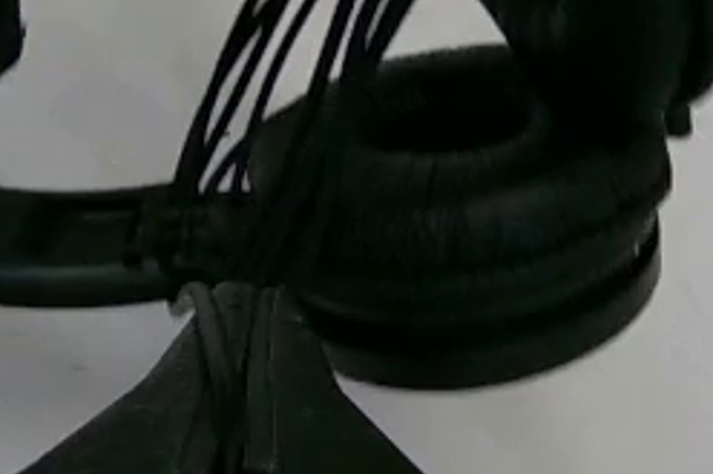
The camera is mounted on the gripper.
<question>Is a finger opening of 3 cm wide enough for the round black ear cup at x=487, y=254? (Y/N)</question>
<answer>N</answer>
<question>Right or left: which way would the round black ear cup need to move to be horizontally centred in the frame?</question>
<answer>left</answer>
